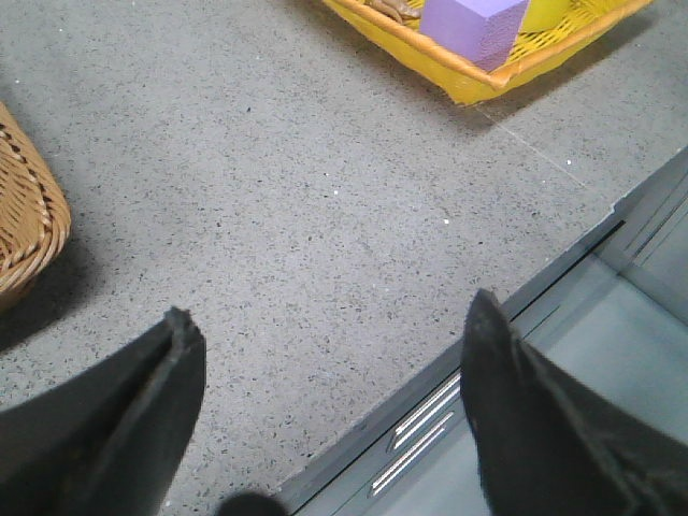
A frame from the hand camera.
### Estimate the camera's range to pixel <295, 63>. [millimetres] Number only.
465

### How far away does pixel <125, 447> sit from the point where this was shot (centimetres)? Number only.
7.7

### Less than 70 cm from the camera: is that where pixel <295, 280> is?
yes

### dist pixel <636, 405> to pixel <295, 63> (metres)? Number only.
1.118

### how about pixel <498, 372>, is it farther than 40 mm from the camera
yes

